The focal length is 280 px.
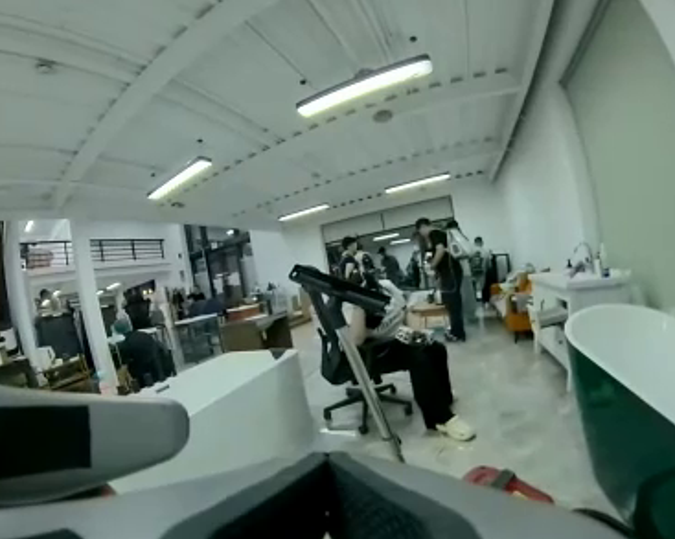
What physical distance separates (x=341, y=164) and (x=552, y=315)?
3927 mm

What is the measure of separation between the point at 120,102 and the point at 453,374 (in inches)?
148.91

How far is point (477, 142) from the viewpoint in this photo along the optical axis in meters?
4.325

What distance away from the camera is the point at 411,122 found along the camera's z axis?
138.79 inches

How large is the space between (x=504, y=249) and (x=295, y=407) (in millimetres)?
4605

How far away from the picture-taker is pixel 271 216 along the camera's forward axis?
5225 mm

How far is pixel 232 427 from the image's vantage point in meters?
1.163

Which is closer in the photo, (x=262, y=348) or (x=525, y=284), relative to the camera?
(x=262, y=348)

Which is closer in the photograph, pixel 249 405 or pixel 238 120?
pixel 249 405

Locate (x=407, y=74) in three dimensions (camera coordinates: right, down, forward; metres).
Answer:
(0.553, -1.575, 2.025)

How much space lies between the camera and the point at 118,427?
0.208 feet

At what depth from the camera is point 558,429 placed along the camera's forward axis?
1179 mm

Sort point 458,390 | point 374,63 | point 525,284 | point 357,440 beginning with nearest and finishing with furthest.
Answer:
point 357,440 → point 458,390 → point 374,63 → point 525,284

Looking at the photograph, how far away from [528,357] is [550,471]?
5.449 feet

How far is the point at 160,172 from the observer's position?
3.406 metres

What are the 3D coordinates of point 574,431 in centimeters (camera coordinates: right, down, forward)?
(134.9, 85.0, 111.0)

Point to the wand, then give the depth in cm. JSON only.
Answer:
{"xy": [366, 385], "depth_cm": 66.7}

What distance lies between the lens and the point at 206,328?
4.702 metres
